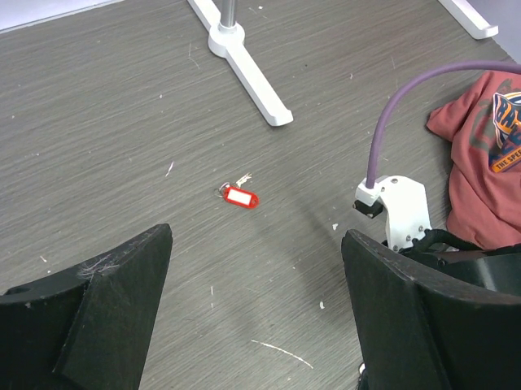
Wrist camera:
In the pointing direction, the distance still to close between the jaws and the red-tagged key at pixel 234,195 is 7.7 inches.
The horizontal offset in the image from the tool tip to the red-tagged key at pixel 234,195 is 1.4 inches left.
